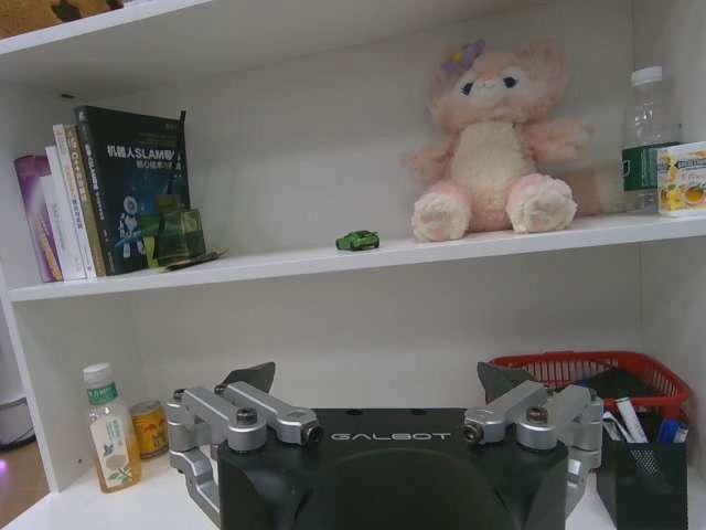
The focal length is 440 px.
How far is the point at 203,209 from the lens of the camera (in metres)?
0.84

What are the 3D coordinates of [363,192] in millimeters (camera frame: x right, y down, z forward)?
(16, -137, 762)

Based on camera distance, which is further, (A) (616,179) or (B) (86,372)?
(B) (86,372)

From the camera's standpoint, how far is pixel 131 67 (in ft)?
2.29

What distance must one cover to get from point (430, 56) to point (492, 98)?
174mm

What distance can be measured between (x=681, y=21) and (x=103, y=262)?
85.4 cm

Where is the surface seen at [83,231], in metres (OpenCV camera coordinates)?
(-0.429, -0.062, 0.681)

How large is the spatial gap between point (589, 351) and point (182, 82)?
865 millimetres

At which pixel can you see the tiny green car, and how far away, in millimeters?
(357,240), 569 millimeters

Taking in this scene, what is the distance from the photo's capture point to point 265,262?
598 mm

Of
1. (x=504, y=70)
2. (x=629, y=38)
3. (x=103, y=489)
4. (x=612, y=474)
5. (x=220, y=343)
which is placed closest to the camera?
(x=612, y=474)

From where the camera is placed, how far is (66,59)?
2.087 ft

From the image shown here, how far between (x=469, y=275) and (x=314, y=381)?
0.36m

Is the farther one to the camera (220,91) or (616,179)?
(220,91)

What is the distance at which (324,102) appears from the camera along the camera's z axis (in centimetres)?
74.9

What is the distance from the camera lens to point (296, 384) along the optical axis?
0.86 meters

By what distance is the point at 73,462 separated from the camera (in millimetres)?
751

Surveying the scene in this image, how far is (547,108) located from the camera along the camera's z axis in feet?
1.95

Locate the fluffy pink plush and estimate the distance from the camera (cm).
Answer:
(493, 144), 58.7 cm
